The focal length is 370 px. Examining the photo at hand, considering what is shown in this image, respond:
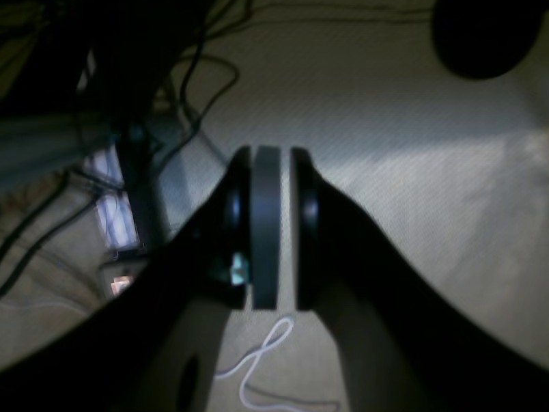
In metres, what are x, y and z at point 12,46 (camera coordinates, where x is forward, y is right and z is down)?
(0.615, -0.429, -0.261)

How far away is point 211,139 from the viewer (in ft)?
2.35

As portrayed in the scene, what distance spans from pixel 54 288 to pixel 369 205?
0.66 metres

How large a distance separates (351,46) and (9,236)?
732 millimetres

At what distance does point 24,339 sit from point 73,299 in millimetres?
135

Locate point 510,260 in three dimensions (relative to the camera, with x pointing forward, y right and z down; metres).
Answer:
(0.920, 0.587, 0.136)

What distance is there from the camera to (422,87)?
754mm

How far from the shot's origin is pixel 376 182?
0.80m

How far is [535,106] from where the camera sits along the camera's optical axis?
0.81 m

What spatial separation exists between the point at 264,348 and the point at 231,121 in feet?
1.67

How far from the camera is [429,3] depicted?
710 millimetres

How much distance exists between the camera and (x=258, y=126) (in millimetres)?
723

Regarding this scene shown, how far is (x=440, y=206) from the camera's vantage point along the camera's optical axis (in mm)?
841

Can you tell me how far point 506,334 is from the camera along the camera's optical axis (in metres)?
0.99
